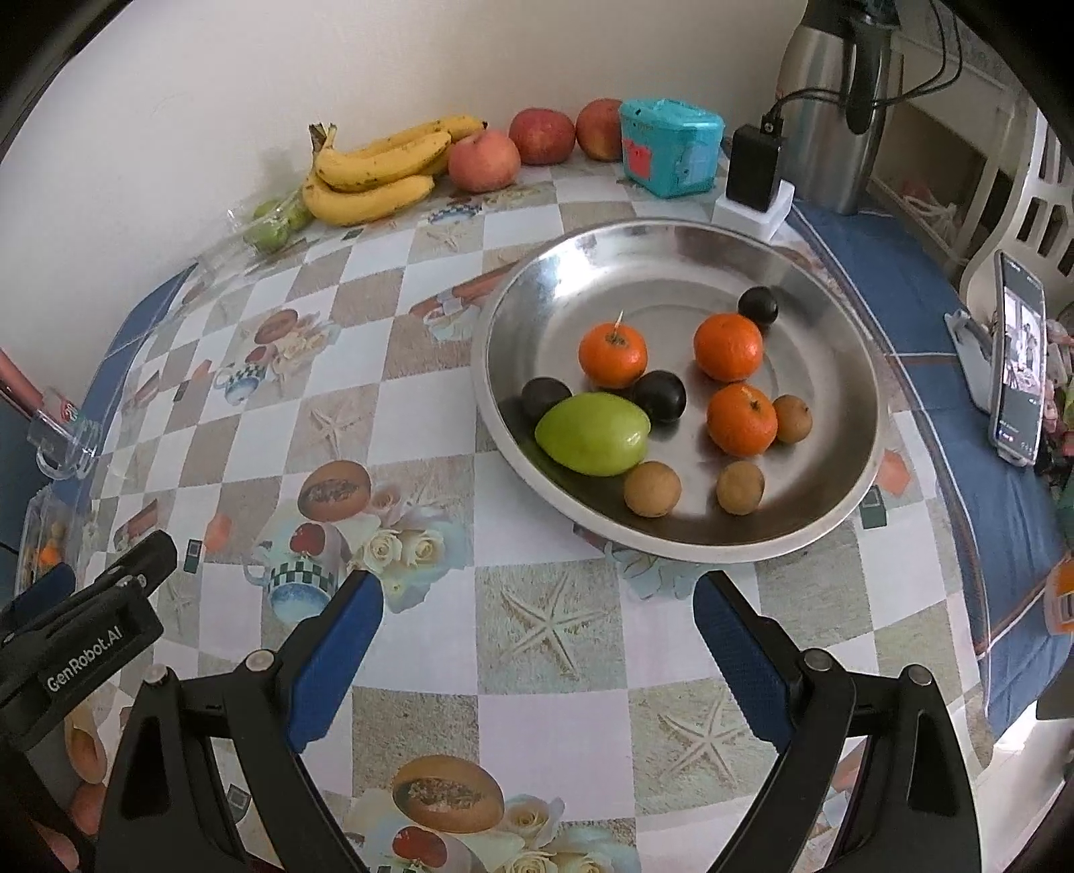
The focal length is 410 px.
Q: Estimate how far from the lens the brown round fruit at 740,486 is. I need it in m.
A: Estimated at 0.171m.
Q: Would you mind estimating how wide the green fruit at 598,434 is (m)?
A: My estimate is 0.051m.
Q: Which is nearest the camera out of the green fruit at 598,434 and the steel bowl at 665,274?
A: Looks like the green fruit.
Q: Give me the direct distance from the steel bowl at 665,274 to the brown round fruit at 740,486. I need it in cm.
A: Looks like 16.4cm.
